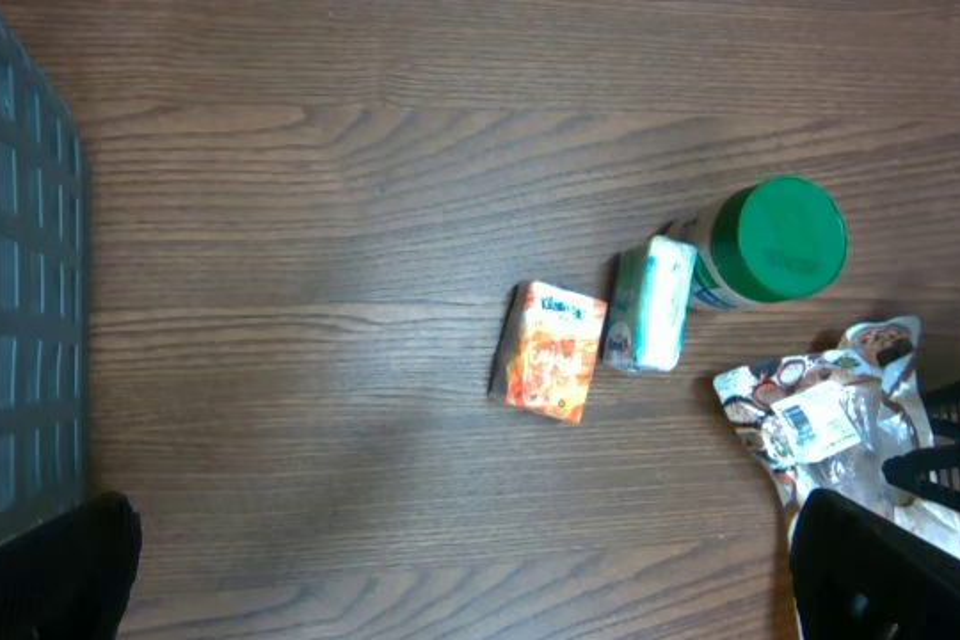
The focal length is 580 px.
[request] Treating the picture as a map oriented with south at the top, which is further south: the packet at (824, 409) or the round green lid?
[reply] The round green lid
[request] Would pulling the round green lid to the right bring it closer to the centre of the photo?
[reply] No
[request] Which direction, right or left, would you tug the round green lid to get it farther from the middle of the image?
[reply] Right
